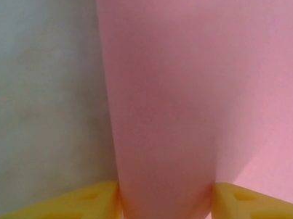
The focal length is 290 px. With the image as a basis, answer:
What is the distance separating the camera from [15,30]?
0.236 feet

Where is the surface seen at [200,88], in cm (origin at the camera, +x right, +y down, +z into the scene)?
(1.8, -0.7, 9.2)

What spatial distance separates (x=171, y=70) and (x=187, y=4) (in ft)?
0.065

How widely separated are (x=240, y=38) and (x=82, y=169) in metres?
0.067

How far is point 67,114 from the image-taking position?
0.277 ft

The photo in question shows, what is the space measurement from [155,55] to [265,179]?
0.258 feet

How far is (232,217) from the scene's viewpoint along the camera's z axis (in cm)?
6.9

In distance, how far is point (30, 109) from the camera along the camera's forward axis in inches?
3.18

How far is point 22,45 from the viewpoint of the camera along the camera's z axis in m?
0.074

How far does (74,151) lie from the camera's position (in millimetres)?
90

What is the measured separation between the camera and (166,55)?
0.083 m

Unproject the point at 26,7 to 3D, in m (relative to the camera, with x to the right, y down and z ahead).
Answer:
(-0.030, -0.025, 0.071)

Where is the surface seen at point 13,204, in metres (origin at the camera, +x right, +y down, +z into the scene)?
(-0.040, 0.028, 0.090)

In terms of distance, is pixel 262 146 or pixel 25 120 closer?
pixel 25 120

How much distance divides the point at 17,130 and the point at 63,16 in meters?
0.034

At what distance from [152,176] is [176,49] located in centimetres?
4.2

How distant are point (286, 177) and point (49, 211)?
0.344 ft

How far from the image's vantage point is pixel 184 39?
84 millimetres

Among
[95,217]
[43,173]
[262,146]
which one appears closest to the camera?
[95,217]

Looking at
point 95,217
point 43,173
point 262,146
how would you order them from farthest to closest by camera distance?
point 262,146, point 43,173, point 95,217

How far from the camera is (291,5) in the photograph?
96 millimetres

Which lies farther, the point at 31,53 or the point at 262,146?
the point at 262,146

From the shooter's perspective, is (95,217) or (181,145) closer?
(95,217)
